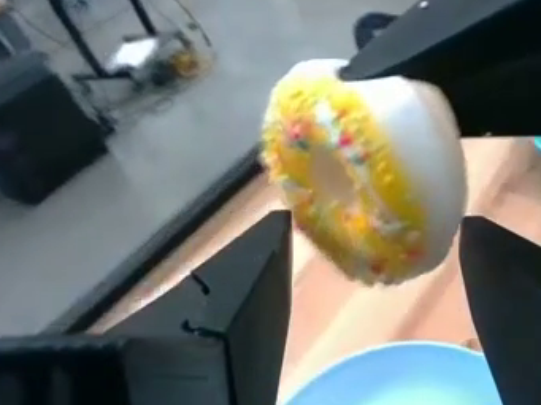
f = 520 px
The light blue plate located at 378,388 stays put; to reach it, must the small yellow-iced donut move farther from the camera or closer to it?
farther
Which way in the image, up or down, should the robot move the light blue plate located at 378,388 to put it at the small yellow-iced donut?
up
